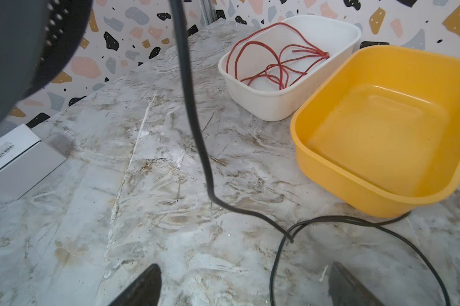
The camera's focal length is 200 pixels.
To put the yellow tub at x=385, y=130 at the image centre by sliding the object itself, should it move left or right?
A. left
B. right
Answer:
A
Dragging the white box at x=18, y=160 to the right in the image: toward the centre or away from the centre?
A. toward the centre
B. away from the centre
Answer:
A
